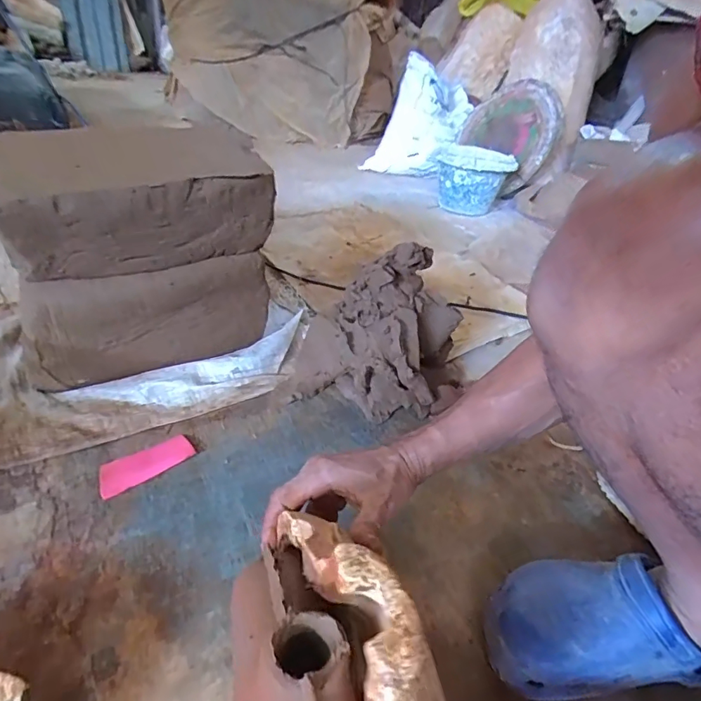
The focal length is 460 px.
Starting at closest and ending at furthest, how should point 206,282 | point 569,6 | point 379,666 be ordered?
point 379,666, point 206,282, point 569,6

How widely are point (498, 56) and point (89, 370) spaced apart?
1887mm

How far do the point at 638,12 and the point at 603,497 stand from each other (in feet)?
4.931

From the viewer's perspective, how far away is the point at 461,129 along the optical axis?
160.7 cm

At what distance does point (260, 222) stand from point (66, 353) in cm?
31.4

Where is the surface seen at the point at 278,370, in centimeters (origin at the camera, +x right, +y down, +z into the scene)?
(-11.4, 3.2, 72.7)

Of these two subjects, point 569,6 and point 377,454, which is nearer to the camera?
point 377,454

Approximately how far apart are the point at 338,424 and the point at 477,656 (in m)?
0.322

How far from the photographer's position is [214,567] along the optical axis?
0.473m

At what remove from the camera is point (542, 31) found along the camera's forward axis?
1.479m

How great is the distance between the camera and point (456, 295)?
974 mm

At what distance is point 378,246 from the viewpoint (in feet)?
3.814

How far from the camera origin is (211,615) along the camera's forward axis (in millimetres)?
434

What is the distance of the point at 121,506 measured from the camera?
0.516m

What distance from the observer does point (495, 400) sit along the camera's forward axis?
426 mm

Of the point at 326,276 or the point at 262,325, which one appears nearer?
the point at 262,325

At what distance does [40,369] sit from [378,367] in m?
0.453

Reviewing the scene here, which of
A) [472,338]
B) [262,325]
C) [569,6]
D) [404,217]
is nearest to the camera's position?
[262,325]

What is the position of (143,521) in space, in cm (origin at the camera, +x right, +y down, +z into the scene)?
(-22.9, 18.9, 50.8)

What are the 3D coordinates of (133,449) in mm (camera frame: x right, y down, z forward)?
(-276, 125, 583)

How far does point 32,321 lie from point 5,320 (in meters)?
0.275

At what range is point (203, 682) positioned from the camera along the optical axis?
0.391 m
